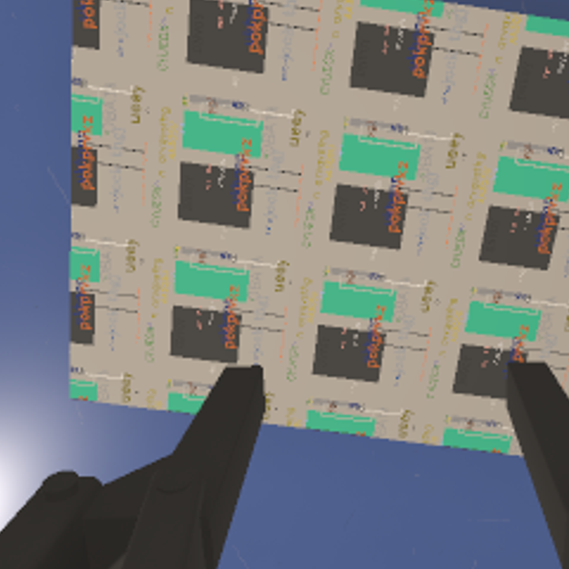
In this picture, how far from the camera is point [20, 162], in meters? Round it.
Point [20, 162] sits about 0.25 meters away.
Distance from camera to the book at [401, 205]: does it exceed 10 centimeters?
yes
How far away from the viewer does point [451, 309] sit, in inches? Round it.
Its depth is about 9 inches.
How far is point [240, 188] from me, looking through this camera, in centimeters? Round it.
Maybe 22 centimeters.
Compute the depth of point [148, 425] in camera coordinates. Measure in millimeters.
The camera is 279 millimeters from point [148, 425].
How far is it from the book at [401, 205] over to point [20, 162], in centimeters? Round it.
13 centimeters
